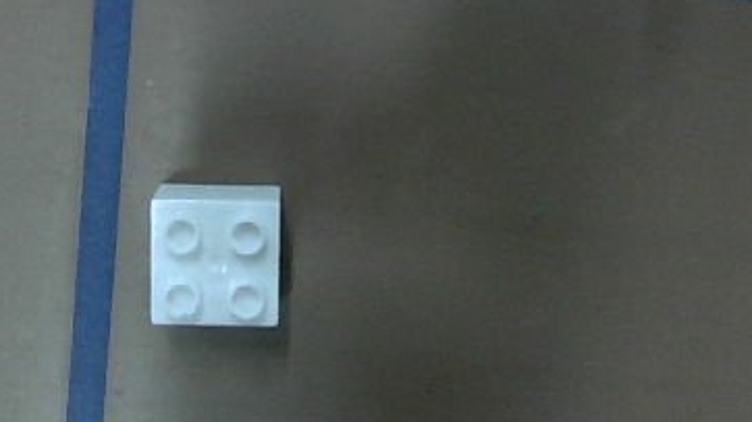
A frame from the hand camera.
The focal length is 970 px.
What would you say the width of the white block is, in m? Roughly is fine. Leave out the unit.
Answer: 0.03
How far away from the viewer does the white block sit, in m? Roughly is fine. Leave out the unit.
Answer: 0.22
